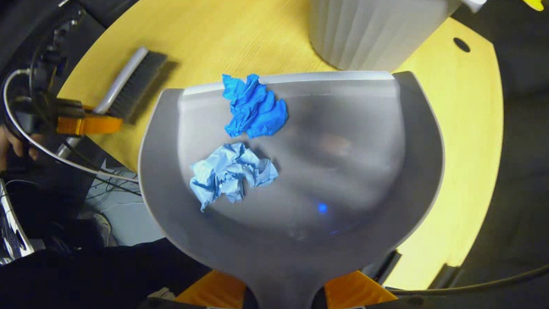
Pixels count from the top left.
What distance is the dark blue paper wad at pixel <255, 107> from the camera at? Answer in a sentence.
The camera is separated from the dark blue paper wad at pixel <255, 107> by 15.2 cm.
Say the depth of the light blue wad at pixel <228, 171>. Answer in a sentence.
The light blue wad at pixel <228, 171> is at a depth of 14.9 cm.
Give the depth of the point at <262, 190> relative to the camera. Answer in a sentence.
Measured from the camera, the point at <262, 190> is 14.8 cm away.
Can you see whether the broom at pixel <133, 80> or the grey dustpan at pixel <343, 186> is farther from the camera? Answer in a sentence.
In this photo, of the broom at pixel <133, 80> and the grey dustpan at pixel <343, 186>, the more distant one is the broom.
Which is closer to the camera if you compare the point at <428, 164> and the point at <273, 84>? Answer in a sentence.
Between the point at <428, 164> and the point at <273, 84>, the lens is nearest to the point at <428, 164>.
which is nearer, the point at <147, 116> or the point at <156, 215>
Answer in a sentence.
Of the point at <147, 116> and the point at <156, 215>, the one in front from the camera's view is the point at <156, 215>.
